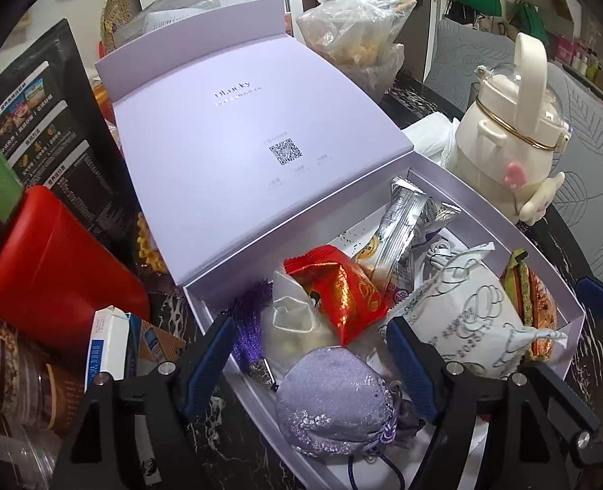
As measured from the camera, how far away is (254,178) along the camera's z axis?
0.537 feet

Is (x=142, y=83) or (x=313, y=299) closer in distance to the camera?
(x=313, y=299)

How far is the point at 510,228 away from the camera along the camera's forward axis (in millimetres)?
144

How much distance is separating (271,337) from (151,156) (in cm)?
16.1

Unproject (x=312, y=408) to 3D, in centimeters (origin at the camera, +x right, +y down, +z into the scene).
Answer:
(0.5, 7.7, 9.8)

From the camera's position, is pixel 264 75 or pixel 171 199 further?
pixel 264 75

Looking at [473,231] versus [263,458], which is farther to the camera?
[473,231]

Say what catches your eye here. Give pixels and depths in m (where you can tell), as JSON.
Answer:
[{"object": "purple tassel", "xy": [249, 325], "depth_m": 0.145}, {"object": "red foil packet", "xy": [342, 289], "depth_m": 0.133}, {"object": "clear plastic pouch", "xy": [293, 318]}, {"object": "silver foil sachet", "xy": [402, 229], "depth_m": 0.157}, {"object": "lid", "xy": [237, 140], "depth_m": 0.170}, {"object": "blue-and-white carton", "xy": [104, 342], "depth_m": 0.101}]

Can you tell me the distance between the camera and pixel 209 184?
0.520ft

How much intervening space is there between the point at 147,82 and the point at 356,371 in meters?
0.310

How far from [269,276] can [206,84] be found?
18.7 centimetres

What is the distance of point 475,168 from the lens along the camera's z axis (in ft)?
0.511

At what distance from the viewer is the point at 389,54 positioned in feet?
0.893

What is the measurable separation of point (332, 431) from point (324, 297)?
75 millimetres

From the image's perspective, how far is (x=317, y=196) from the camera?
0.167 meters

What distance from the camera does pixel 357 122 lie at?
0.190 m

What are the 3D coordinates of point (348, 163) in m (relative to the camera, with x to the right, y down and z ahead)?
(0.036, -0.062, 0.177)

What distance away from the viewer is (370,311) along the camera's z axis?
0.433 ft
